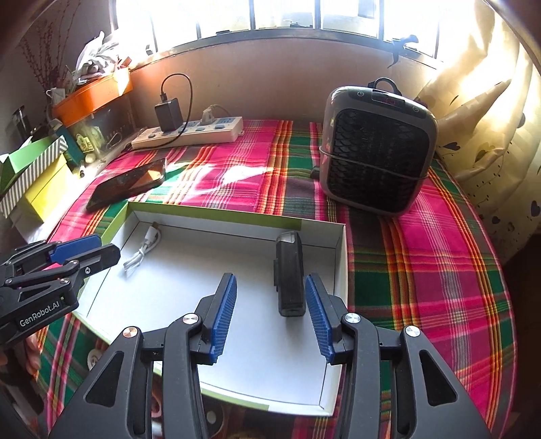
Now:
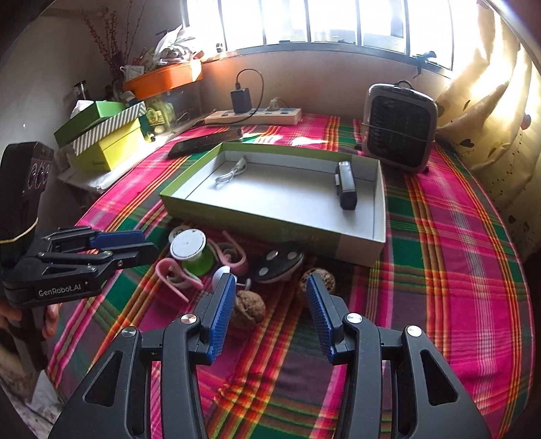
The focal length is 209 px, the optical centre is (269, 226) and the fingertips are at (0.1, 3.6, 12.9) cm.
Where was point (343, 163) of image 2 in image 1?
[288, 236]
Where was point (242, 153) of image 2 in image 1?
[155, 216]
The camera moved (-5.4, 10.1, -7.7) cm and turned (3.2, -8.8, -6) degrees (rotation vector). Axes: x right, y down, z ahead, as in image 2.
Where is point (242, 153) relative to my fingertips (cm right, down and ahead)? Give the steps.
In image 1: (155, 216)
Lens distortion: large, but it mostly cancels out here
With the camera's turn undone = (155, 216) rotated by (-3.2, 8.8, 6) degrees = (195, 219)
Parallax in y = 219 - 153 = 66 px
Pixels from centre = 219 - 226 = -7 px
Depth = (focal length × move down - pixels from centre × move ahead) / parallax = (209 × 10.1 - (-7) × (-7.7)) / 66 = (2110.9 - 53.9) / 66 = 2057 / 66 = 31.2 cm
Right of the camera ≈ -4.1 cm
Down from the camera ≈ -11.4 cm
Offset = (right, down, depth) - fingertips = (-4.1, -11.4, 31.2) - (0.1, 3.6, 12.9) = (-4.2, -15.0, 18.3) cm
If I closed now, would that point be between the fingertips? no
